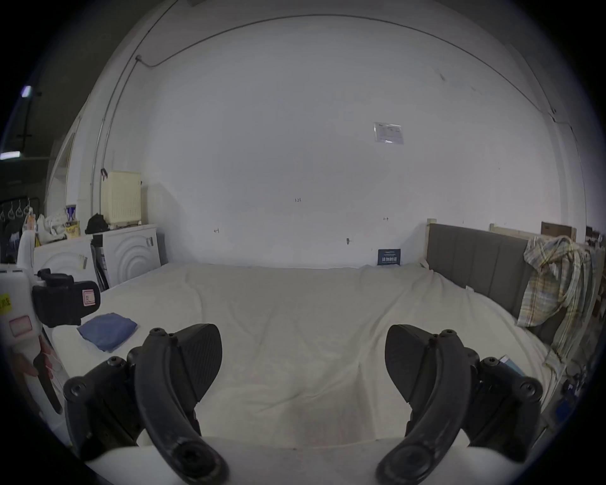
Estimate the distance that separates the point at (265, 238) and the point at (361, 311). Report lengths in centimetres.
Answer:
85.4 cm
From the camera's point of view, how much farther is the point at (170, 128) than the point at (361, 311), in centimetres?
Answer:
59.0 cm
If I'm looking through this camera, how far away is the point at (393, 250), in centimetres?
Answer:
117.0 cm
Tell me the distance from the camera to the point at (265, 238). Report lengths in centimetres.
Answer:
125.2 cm
Measure the straight-line distance from the point at (170, 128) to the point at (287, 210). Report lengths in centimetres.
Answer:
147.9 cm
Between the point at (393, 250) and the point at (268, 139), how far is it, in centimetres?
Answer:
119.0 cm
How far back from the lens is the point at (379, 158), in centimetres?
Answer:
108.4 cm
How far into the scene is the point at (268, 139), counting from the camera, in centimetres?
Answer:
114.0 cm
